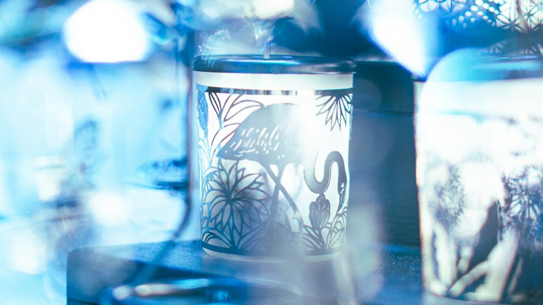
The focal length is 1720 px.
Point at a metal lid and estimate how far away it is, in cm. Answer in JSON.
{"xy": [204, 302], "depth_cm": 58.7}
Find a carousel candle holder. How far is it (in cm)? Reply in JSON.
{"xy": [270, 86], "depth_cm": 67.3}
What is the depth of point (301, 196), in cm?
67.6
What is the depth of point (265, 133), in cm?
67.3
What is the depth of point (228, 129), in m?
0.682
